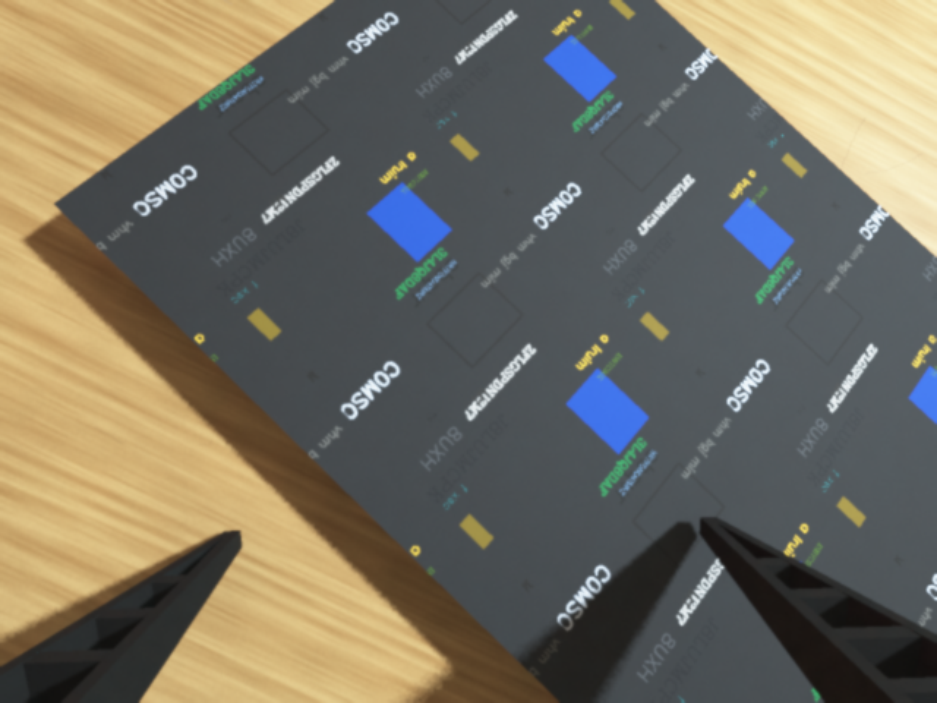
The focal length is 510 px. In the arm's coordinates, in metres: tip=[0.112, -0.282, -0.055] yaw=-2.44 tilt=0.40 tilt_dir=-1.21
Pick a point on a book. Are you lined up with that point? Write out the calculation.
Book: pixel (555, 324)
Where the gripper would land: (466, 526)
Error right in the picture ≈ 0.022 m
Error up in the picture ≈ 0.048 m
Picture right, in the arm's axes = (cos(yaw), sin(yaw)) = (cos(-2.44), sin(-2.44)) = (-0.764, -0.645)
Picture up, in the arm's axes = (-sin(yaw), cos(yaw)) = (0.645, -0.764)
Move = error right · picture right + error up · picture up = 0.022 · (-0.764, -0.645) + 0.048 · (0.645, -0.764) = (0.014, -0.051) m
Target = tip + move = (0.112, -0.282) + (0.014, -0.051) = (0.126, -0.333) m
Distance to move = √(0.014² + (-0.051)²) = 0.053 m
Lined up (within 0.02 m)? 0.053 ≥ 0.02, so no
